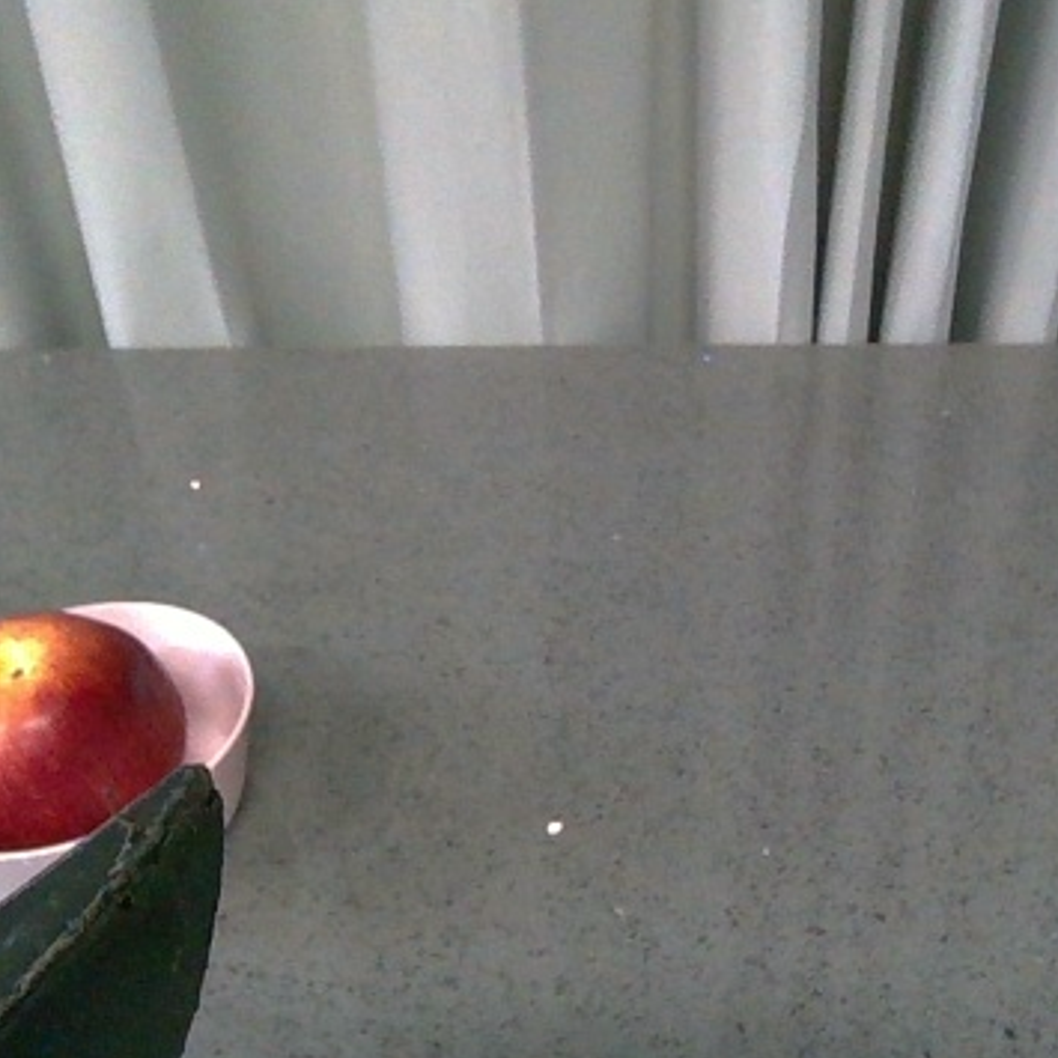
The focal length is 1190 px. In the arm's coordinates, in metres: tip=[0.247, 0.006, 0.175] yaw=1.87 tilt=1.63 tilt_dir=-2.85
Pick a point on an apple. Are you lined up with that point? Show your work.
Apple: at (49, 713)
Spot straight below the gripper: below the image
Offset right in the image: about -0.180 m
Offset up in the image: about 0.209 m
Image right, in the arm's axes = (cos(yaw), sin(yaw)) = (cos(1.87), sin(1.87)) = (-0.295, 0.956)
Image up, in the arm's axes = (-sin(yaw), cos(yaw)) = (-0.956, -0.295)
Move = offset right * image right + offset up * image up = -0.180 * (-0.295, 0.956) + 0.209 * (-0.956, -0.295) = (-0.147, -0.234) m
Target = tip + move = (0.247, 0.006) + (-0.147, -0.234) = (0.100, -0.228) m
Distance to move = sqrt((-0.147)^2 + (-0.234)^2) = 0.276 m
Lined up (within 0.02 m)? 0.276 >= 0.02, so no
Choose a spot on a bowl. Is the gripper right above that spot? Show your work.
Bowl: at (201, 654)
Spot straight below the gripper: below the image
Offset right in the image: about -0.163 m
Offset up in the image: about 0.283 m
Image right, in the arm's axes = (cos(yaw), sin(yaw)) = (cos(1.87), sin(1.87)) = (-0.295, 0.956)
Image up, in the arm's axes = (-sin(yaw), cos(yaw)) = (-0.956, -0.295)
Move = offset right * image right + offset up * image up = -0.163 * (-0.295, 0.956) + 0.283 * (-0.956, -0.295) = (-0.222, -0.239) m
Target = tip + move = (0.247, 0.006) + (-0.222, -0.239) = (0.025, -0.233) m
Distance to move = sqrt((-0.222)^2 + (-0.239)^2) = 0.326 m
Lined up (within 0.02 m)? 0.326 >= 0.02, so no
